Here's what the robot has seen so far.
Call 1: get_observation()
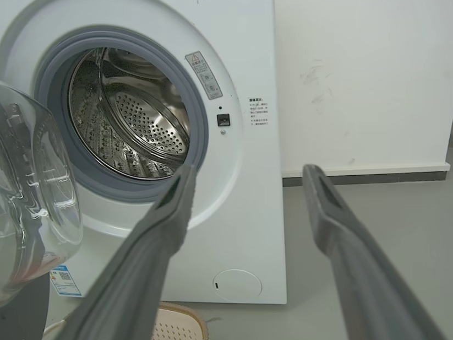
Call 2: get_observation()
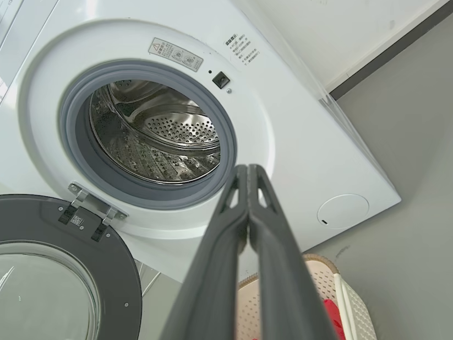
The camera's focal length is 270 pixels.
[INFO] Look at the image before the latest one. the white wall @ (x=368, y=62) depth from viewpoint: 901 millimeters.
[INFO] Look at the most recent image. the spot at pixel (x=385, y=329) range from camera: 483 millimeters.
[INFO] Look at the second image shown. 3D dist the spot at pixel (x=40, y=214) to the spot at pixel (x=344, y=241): 667 millimeters.
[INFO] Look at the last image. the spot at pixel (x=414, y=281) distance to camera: 491 millimeters.
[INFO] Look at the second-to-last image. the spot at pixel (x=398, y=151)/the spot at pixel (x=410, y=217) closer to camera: The spot at pixel (x=410, y=217).
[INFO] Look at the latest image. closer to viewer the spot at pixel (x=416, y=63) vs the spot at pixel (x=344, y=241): The spot at pixel (x=344, y=241).
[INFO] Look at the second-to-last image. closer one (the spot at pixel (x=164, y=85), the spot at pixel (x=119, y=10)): The spot at pixel (x=119, y=10).
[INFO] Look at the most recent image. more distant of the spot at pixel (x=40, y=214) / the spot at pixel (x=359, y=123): The spot at pixel (x=359, y=123).
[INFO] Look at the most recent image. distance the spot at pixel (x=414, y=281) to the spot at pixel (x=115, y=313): 597 millimeters.
